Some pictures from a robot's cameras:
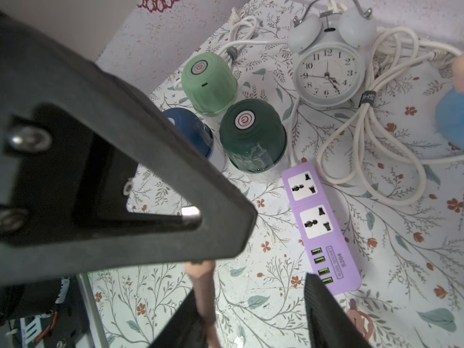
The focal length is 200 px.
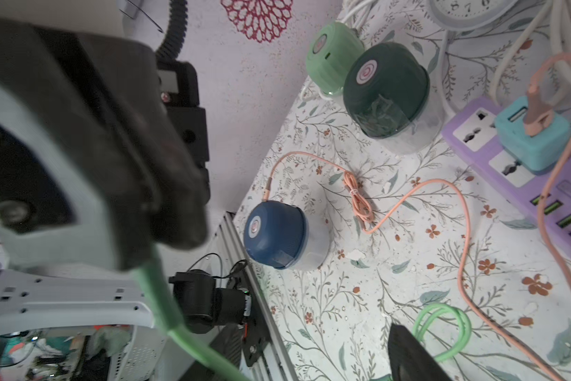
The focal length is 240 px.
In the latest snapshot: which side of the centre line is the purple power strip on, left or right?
right
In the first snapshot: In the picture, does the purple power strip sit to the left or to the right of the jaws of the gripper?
right
